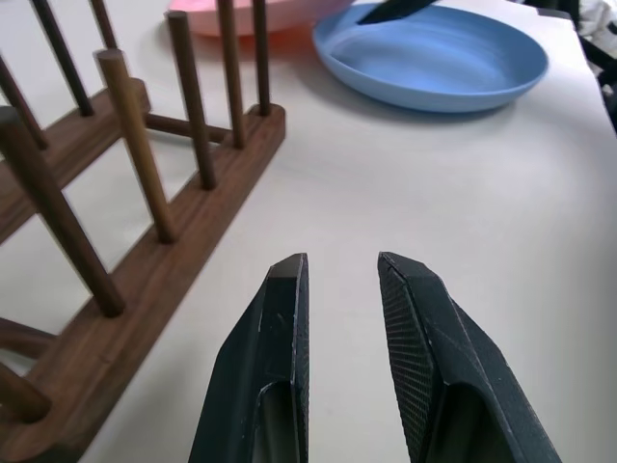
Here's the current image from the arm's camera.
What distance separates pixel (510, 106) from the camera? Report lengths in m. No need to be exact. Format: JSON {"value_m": 0.30}
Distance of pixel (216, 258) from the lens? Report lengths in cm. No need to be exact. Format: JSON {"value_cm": 18}
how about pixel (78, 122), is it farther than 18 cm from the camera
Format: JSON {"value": true}
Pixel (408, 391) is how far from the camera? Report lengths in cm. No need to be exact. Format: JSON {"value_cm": 8}
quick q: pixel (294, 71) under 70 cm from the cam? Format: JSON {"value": true}
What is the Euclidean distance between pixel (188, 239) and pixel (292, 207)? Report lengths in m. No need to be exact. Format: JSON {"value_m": 0.06}
